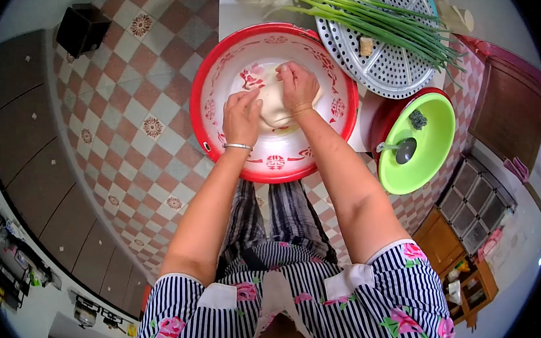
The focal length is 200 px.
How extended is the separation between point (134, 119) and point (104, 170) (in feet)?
1.668

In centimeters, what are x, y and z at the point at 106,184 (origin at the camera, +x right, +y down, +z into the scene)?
(-124.2, 13.6, 108.5)

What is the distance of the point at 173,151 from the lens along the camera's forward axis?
104.4 centimetres

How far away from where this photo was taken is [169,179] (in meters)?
1.153

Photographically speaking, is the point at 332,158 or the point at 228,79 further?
the point at 228,79

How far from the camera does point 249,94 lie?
38.3 cm

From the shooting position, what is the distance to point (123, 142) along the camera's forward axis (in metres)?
0.950

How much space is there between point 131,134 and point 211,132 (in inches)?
34.62

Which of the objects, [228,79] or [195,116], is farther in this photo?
[228,79]

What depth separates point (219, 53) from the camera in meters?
0.306

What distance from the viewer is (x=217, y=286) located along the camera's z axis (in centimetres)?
23.0

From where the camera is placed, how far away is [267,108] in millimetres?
398

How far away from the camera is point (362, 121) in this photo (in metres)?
0.533

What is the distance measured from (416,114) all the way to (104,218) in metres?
2.323

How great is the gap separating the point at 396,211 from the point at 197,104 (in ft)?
6.979

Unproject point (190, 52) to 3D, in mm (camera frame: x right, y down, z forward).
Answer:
(-387, -569, 772)

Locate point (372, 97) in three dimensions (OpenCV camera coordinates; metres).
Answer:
(0.306, -0.209, 0.493)

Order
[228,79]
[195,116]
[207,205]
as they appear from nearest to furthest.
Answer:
[207,205], [195,116], [228,79]

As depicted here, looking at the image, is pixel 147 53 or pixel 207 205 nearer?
pixel 207 205

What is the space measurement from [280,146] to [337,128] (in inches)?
6.42

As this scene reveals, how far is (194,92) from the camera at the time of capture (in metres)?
0.337

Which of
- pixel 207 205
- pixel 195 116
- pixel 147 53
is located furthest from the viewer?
pixel 147 53

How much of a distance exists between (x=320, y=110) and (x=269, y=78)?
0.154 m
